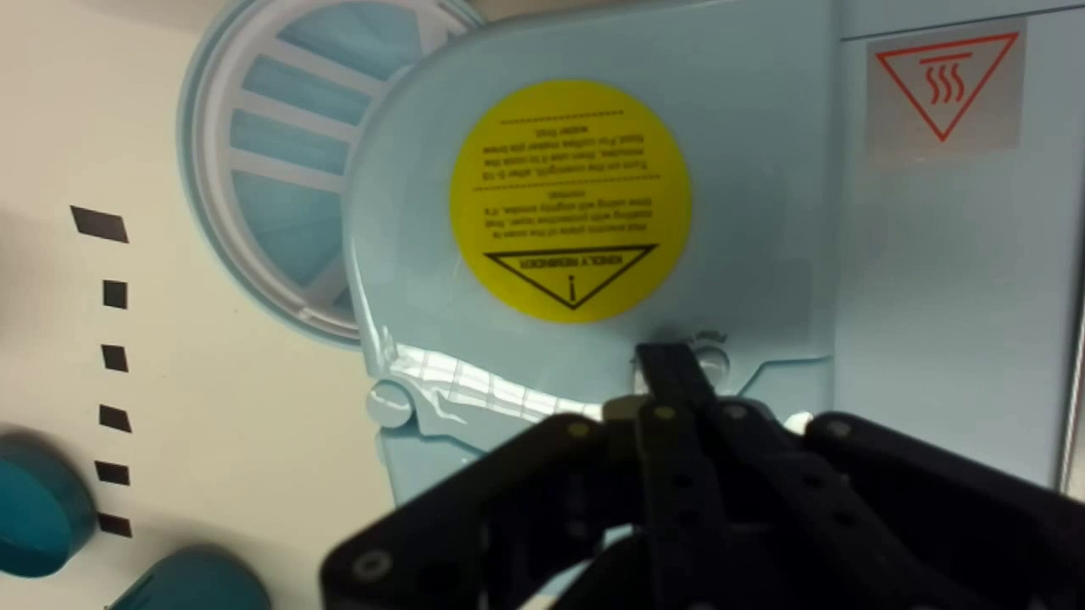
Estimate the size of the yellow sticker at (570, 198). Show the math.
Physical size ≈ 6.3 cm
Edges: (570, 80), (570, 322)
Apparent size = 322 - 80 = 242 px
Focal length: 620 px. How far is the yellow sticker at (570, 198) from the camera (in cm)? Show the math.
Depth = focal length × physical size / apparent size = 620 × 6.3 / 242 = 16.1 cm
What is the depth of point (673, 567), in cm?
7.8
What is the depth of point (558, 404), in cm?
18.3
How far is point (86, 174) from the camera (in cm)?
40.8
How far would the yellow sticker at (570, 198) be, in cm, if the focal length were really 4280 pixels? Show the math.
Depth = focal length × physical size / apparent size = 4280 × 6.3 / 242 = 111.4 cm
